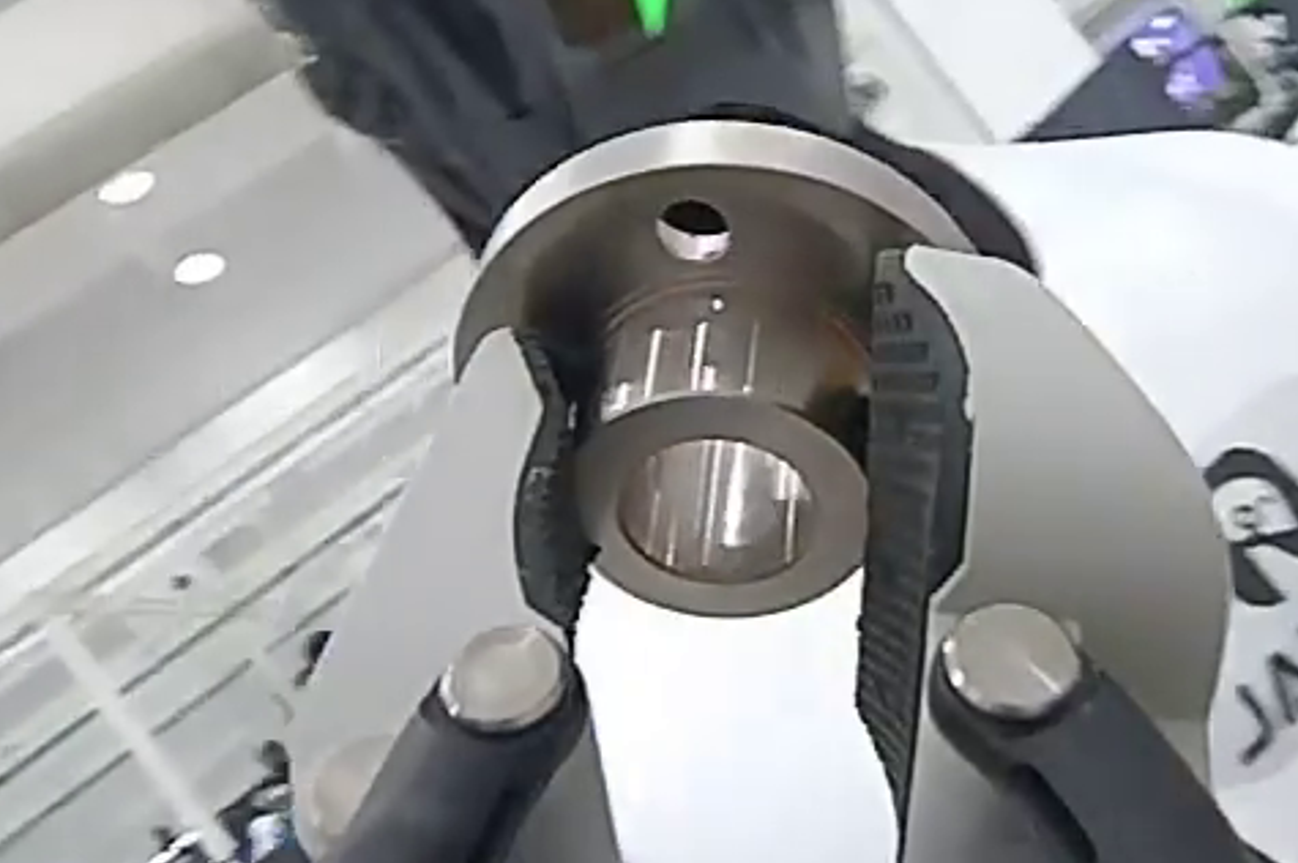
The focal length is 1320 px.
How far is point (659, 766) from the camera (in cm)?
29.4
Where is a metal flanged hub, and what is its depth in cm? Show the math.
Pixel: (695, 266)
Edges: (612, 578), (767, 123)
Span in the image = sqrt((767 - 612)**2 + (578 - 123)**2) = 481 px
Real span ~ 4.8 cm
Distance from the camera = focal length * real span / span in the image = 1320 * 4.8 / 481 = 13.2 cm
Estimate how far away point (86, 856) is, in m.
5.896
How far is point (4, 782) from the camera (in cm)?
598.5
